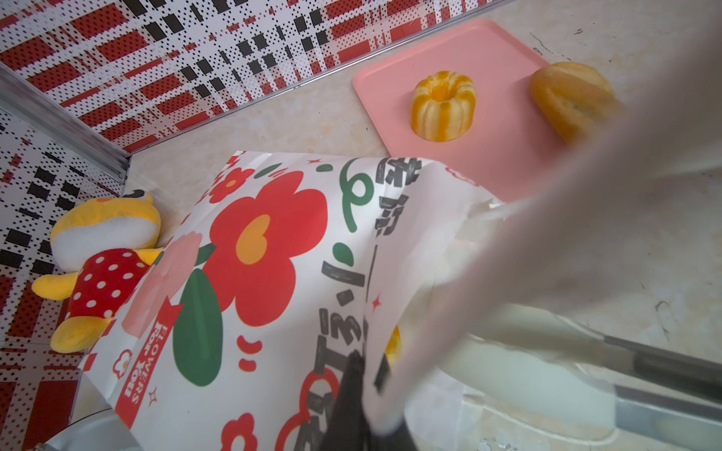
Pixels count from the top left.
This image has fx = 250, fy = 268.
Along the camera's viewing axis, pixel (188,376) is 127 mm out.
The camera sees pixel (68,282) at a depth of 295 mm.
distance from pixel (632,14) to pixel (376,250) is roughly 599 mm
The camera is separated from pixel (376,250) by 123 mm.
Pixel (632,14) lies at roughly 402 mm from the camera.
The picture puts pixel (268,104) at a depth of 475 mm.
